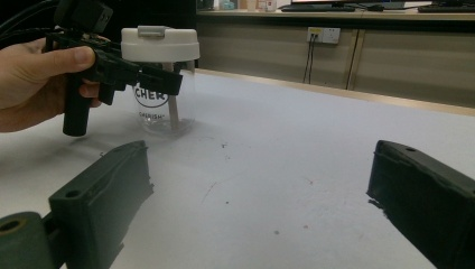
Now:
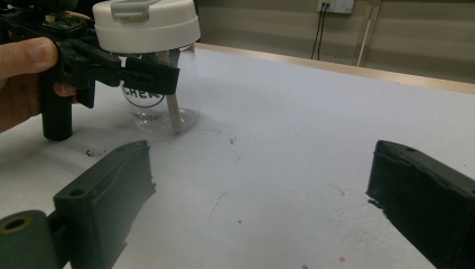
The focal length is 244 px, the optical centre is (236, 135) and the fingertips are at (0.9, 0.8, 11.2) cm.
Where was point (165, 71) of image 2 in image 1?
[172, 76]
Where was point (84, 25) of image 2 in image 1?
[108, 44]
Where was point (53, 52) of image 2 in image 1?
[92, 56]
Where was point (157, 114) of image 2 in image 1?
[161, 114]
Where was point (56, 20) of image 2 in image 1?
[90, 38]
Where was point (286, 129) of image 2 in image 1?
[270, 137]
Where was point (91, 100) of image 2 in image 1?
[111, 98]
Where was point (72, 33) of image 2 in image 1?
[102, 48]
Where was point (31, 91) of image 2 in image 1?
[60, 93]
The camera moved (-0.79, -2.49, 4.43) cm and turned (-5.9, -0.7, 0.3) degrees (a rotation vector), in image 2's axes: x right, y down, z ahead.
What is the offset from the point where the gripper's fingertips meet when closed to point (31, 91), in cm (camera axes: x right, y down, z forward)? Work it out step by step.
In image 1: (60, 93)
Lens distortion: small
Without the rotation = (60, 93) rotated by (5.9, 0.7, -0.3) degrees = (60, 68)
Shift in x = 60 − 31 = 29 px
Pixels from centre = 60 − 236 = -176 px
Depth = (focal length × move right − pixels from centre × move ahead) / shift = (244 × (-0.79) − (-176) × 4.43) / 29 = (-192.76 − (-779.68)) / 29 = 586.92 / 29 = 20.2 cm
Right of the camera = (x − centre x) × depth / focal length = (31 − 236) × 20.2 / 244 = -17.0 cm
Down from the camera = (y − centre y) × depth / focal length = (91 − 135) × 20.2 / 244 = -3.6 cm
Offset = (right, down, depth) − fingertips = (-17.0, -3.6, 20.2) − (0.9, 0.8, 11.2) = (-17.9, -4.4, 9.0) cm
Between the fingers? no
